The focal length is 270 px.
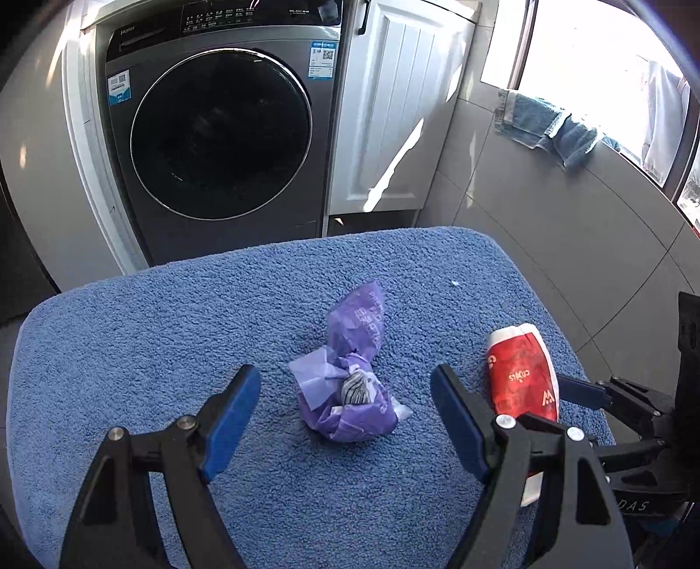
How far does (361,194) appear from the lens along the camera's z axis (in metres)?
0.88

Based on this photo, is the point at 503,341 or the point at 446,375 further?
the point at 503,341

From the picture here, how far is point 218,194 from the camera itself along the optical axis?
63.8cm

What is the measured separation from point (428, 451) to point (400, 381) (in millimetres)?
51

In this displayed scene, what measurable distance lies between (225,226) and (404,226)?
2.391ft

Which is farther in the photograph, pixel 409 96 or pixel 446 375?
pixel 409 96

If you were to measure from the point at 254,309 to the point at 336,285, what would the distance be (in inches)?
2.67

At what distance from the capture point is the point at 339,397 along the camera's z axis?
4.92 inches

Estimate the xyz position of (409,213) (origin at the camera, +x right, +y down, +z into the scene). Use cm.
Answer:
(26.6, -34.3, 107.0)

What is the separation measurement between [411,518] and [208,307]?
203 mm

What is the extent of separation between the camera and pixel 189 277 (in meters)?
0.20

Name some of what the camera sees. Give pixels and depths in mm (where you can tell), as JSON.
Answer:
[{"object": "blue towel", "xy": [551, 127]}, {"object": "white cabinet door", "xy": [393, 109], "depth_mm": 654}]

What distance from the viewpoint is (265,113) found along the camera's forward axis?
1.696 ft

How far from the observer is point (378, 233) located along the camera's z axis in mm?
268

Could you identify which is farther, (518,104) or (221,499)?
(518,104)

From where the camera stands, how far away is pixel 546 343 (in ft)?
0.67

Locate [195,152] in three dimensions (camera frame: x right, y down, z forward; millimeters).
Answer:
(-373, -355, 523)

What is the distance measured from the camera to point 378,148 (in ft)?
2.46
